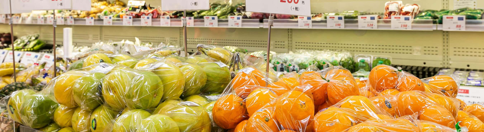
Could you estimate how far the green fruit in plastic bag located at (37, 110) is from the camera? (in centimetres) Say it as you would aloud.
One hundred four centimetres
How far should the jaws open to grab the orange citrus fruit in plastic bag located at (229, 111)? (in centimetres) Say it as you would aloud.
Seven centimetres
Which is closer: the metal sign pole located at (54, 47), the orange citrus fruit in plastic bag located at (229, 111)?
The orange citrus fruit in plastic bag
